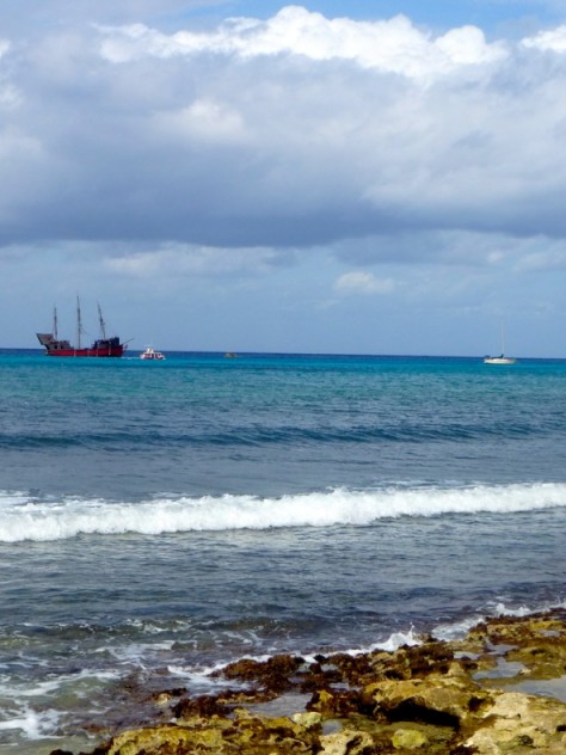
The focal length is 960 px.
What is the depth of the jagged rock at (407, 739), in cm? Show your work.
Opposite edges: (390, 738), (428, 741)
Physical size ≈ 35.3 cm
Apparent size = √((428 - 390)² + (741 - 738)²) = 38 px
Depth = focal length · physical size / apparent size = 960 · 35.3 / 38 = 891.8 cm
